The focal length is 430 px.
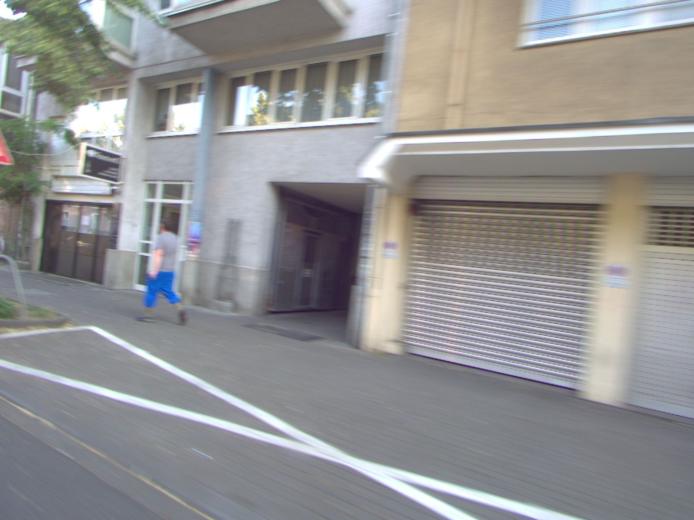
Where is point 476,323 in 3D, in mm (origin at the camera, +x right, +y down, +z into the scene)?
(2117, 1002, 7042)

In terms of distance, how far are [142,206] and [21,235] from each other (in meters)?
4.96

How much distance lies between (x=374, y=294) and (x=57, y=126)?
10.8 metres

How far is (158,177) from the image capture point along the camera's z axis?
11216 millimetres

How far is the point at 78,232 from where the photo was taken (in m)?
12.3

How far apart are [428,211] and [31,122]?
13.3m

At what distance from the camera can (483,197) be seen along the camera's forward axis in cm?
687

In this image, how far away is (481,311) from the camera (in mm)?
7042

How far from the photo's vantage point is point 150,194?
11.8 meters

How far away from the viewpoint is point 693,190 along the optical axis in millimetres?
5660

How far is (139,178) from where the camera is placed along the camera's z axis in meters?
11.4

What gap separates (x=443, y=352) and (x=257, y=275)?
172 inches

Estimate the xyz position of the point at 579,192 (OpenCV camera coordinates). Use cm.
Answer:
(331, -92, 625)

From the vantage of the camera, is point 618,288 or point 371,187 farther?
point 371,187

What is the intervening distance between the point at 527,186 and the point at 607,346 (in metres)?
2.44

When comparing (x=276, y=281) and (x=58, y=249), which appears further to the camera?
(x=58, y=249)

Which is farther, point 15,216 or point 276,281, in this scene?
point 15,216

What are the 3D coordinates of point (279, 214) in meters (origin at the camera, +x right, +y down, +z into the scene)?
(-1.57, -1.01, 9.87)

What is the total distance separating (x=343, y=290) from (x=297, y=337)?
20.1 ft

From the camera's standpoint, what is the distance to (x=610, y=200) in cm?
590

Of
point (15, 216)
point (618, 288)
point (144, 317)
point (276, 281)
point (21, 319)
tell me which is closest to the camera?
point (618, 288)

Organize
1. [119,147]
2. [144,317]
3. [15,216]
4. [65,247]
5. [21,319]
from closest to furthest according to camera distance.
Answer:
[21,319] < [144,317] < [119,147] < [65,247] < [15,216]

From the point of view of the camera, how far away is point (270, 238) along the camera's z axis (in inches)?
380
